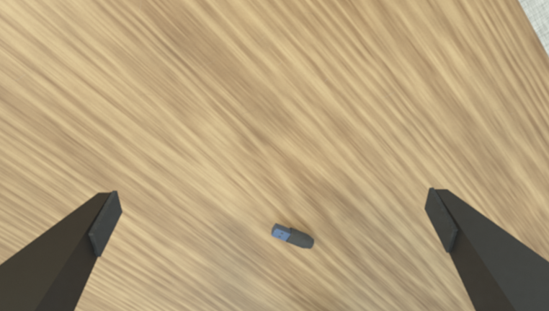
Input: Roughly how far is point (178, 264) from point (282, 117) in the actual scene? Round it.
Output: About 15 centimeters
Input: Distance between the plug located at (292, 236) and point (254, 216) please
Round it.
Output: About 3 centimeters
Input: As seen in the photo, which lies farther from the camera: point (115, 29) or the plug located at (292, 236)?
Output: The plug located at (292, 236)
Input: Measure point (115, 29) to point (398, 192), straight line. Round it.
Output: About 21 centimeters
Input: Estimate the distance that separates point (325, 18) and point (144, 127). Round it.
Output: About 13 centimeters
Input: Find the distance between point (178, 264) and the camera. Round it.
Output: About 32 centimeters
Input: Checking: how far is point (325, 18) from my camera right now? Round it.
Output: About 22 centimeters
